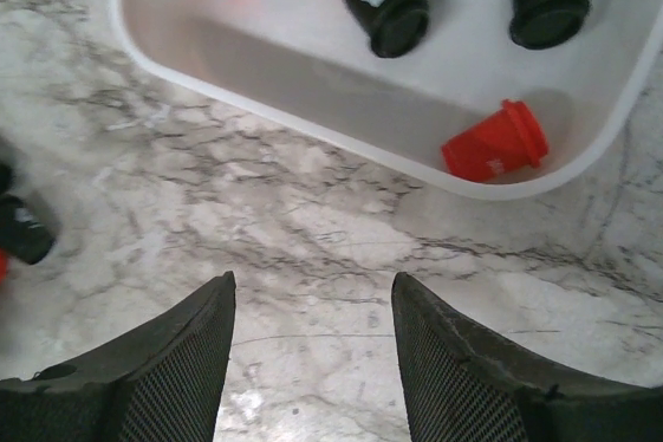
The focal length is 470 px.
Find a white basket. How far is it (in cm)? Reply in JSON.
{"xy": [283, 52], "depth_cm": 27.4}
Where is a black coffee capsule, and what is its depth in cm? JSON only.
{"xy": [552, 10], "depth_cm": 21.2}
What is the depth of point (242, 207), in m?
0.278
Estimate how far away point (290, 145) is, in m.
0.273
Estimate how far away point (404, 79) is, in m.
0.256
